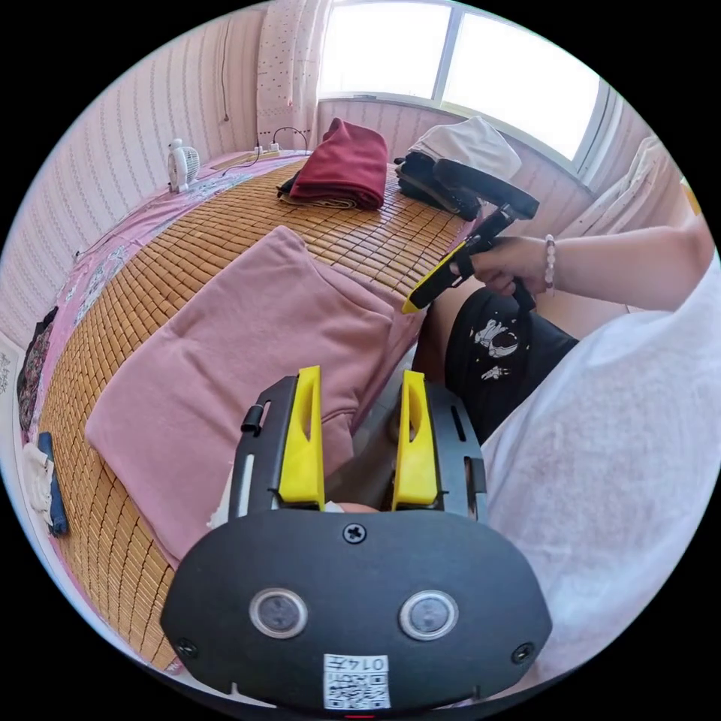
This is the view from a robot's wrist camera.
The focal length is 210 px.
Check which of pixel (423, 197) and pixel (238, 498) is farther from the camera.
pixel (423, 197)
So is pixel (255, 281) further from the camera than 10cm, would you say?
yes
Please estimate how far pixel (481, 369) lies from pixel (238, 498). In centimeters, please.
approximately 24.4cm
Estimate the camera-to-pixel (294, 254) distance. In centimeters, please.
approximately 25.4cm
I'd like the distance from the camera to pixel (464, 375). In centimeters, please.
approximately 24.0cm
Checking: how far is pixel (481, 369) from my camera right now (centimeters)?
approximately 22.0cm
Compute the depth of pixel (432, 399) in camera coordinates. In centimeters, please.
approximately 9.5cm
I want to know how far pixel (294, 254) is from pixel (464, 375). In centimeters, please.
approximately 27.2cm
